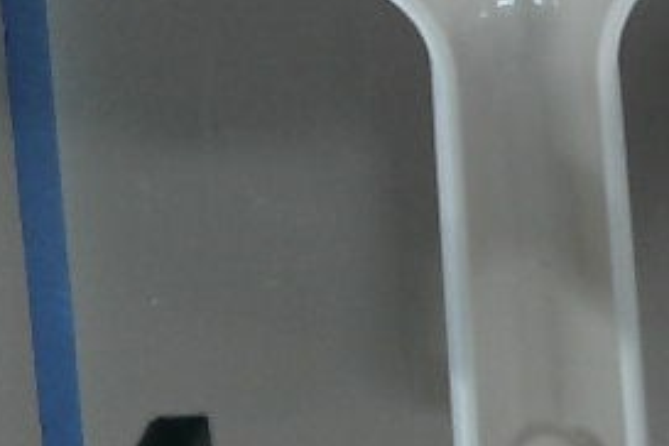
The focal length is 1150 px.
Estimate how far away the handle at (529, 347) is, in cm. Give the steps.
True size ≈ 2.9 cm
Opposite edges: (450, 352), (636, 342)
Size in the image = sqrt((636 - 450)^2 + (352 - 342)^2) = 186 px
Distance = focal length * true size / size in the image = 1150 * 2.9 / 186 = 17.9 cm
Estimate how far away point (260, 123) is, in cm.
25.5
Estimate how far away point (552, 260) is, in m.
0.189
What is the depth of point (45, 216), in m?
0.259
